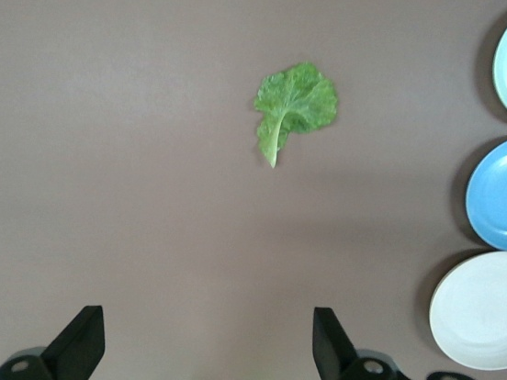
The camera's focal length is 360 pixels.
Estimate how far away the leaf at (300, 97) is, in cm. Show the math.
Physical size ≈ 13.9 cm
Edges: (257, 131), (326, 78)
Size in pixels = sqrt((326 - 257)^2 + (131 - 78)^2) = 87 px
Depth = focal length * physical size / size in pixels = 360 * 13.9 / 87 = 57.5 cm
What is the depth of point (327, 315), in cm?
14.0
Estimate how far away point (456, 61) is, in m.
0.566
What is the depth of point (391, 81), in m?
0.576
